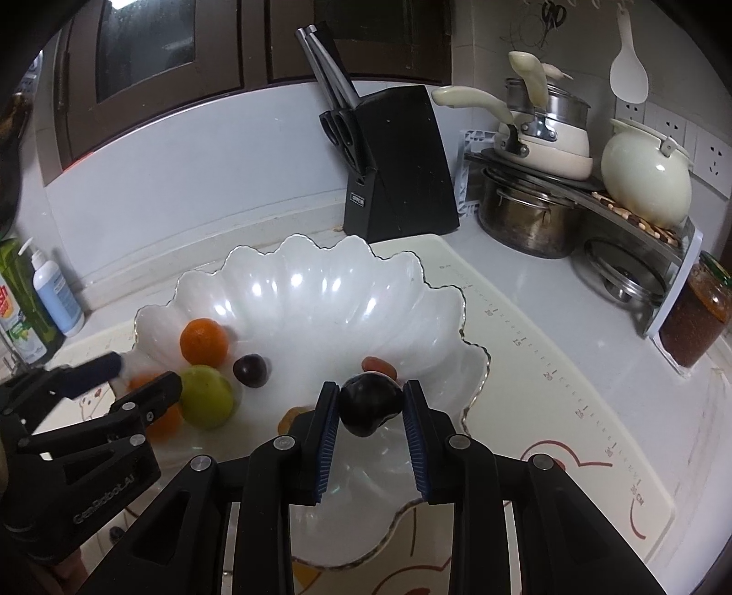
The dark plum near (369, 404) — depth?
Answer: 110 millimeters.
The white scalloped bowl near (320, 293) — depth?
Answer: 279 millimeters.
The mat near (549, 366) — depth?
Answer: 234 millimeters.
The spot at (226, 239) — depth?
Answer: 391 millimeters.
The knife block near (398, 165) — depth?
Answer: 324 millimeters.
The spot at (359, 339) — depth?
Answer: 257 millimeters.
